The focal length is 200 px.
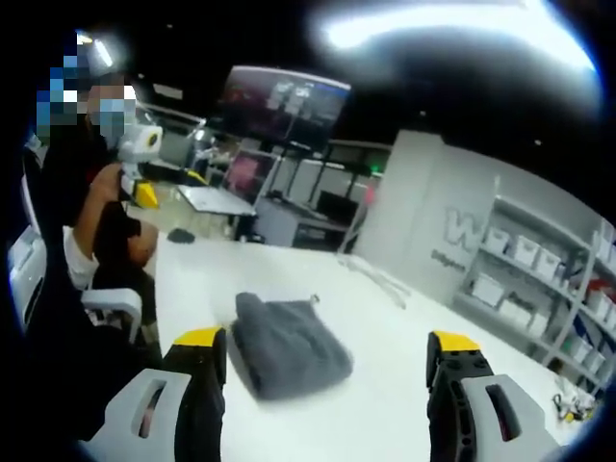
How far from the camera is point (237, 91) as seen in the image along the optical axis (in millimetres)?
703

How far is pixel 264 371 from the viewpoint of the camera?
233 millimetres

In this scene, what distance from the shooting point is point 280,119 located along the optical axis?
0.728 m

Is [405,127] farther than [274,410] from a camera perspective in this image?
Yes

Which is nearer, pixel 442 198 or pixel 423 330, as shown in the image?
pixel 423 330

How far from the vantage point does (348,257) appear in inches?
50.04

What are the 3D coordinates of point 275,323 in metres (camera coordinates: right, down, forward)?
(-0.075, 0.140, 0.318)

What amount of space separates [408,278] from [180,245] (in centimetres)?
279.7

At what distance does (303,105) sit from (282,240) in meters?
1.994

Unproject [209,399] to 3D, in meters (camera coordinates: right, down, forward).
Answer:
(-0.040, 0.057, 0.048)

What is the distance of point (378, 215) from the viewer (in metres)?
2.924

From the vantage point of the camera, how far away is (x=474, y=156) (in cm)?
217.5

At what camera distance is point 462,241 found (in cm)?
224.7

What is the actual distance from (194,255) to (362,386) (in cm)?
55.4

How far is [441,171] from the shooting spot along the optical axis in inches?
99.29

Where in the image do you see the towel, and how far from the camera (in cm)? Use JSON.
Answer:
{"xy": [290, 345], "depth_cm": 28.6}

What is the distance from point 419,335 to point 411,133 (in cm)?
307.7

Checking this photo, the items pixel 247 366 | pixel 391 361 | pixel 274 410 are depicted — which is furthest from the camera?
pixel 391 361
